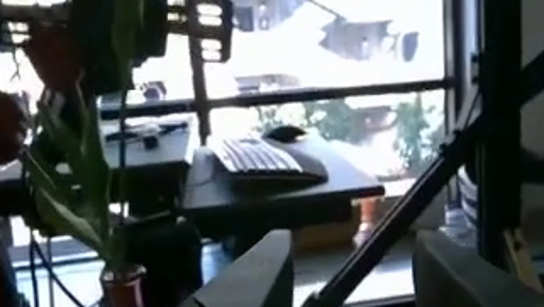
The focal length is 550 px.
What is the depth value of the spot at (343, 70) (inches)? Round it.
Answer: 135 in from the camera.
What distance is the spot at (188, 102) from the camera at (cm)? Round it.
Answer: Around 337 cm.
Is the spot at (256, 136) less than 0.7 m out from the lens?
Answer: No.
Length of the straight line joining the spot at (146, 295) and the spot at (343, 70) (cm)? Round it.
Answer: I'd say 306 cm.
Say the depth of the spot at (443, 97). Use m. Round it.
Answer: Roughly 3.54 m.
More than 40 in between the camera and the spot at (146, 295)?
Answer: No.
